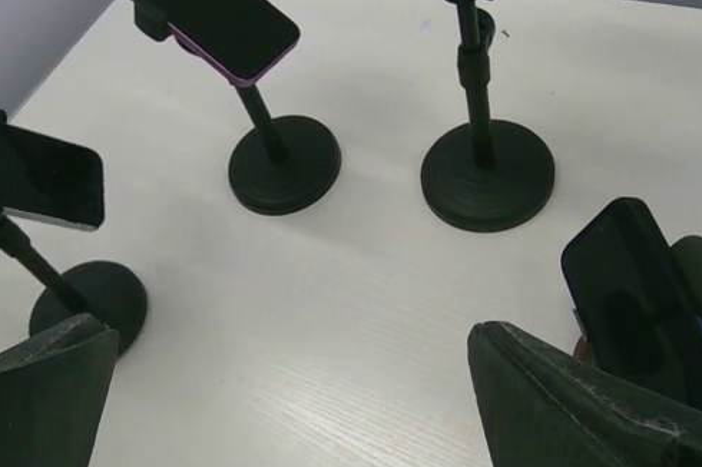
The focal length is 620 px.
The black base plate at x=484, y=199: which way does the dark phone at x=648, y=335 have to move to get there, right or left?
Answer:
Left.
With respect to the picture, does the black base plate at x=484, y=199 head down or up to reach the dark phone?
Answer:
Down.
The black base plate at x=484, y=199 is where the dark phone needs to go. Does it have to move closer to the camera or farther from the camera?
Answer:
Farther.
